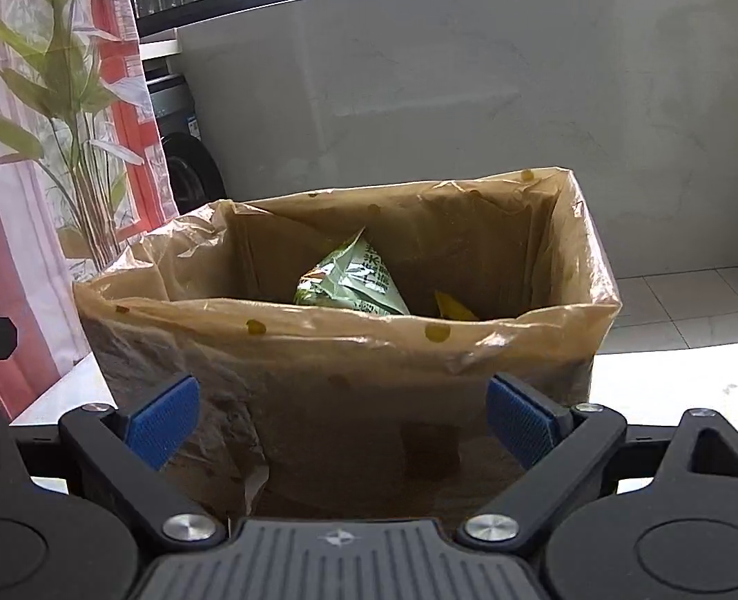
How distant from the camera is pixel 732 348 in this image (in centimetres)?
48.2

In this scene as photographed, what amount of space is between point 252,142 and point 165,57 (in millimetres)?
386

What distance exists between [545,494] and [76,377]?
0.693m

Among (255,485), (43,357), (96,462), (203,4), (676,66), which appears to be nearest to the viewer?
(96,462)

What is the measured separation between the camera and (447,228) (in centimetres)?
39.5

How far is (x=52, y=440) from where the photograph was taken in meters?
0.080

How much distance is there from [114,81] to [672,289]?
163.0 cm

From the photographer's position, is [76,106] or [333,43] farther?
[333,43]

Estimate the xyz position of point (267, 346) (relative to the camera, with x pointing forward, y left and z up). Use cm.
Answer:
(23.4, 4.6, -2.2)

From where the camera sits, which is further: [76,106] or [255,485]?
[76,106]

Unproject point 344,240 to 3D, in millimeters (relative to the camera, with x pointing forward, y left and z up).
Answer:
(421, 20, 49)

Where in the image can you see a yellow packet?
(454, 309)

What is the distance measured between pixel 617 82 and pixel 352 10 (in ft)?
2.625

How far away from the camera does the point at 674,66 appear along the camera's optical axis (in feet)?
4.057

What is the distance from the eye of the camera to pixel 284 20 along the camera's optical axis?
1324mm

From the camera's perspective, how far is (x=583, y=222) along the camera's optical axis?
0.270 m

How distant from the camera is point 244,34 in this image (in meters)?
1.356

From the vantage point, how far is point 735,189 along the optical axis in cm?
138.0
